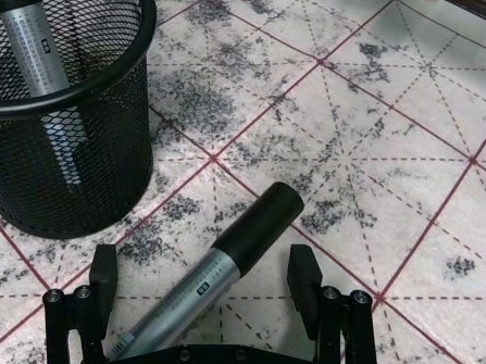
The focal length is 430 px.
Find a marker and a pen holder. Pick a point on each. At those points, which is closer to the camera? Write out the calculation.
Marker: pixel (217, 271), depth ≈ 17.6 cm
Pen holder: pixel (44, 143), depth ≈ 14.3 cm
Compare the depths: 14.3 < 17.6
Answer: pen holder
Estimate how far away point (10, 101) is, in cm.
12.4
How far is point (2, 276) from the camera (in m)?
0.186
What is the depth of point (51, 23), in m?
0.203
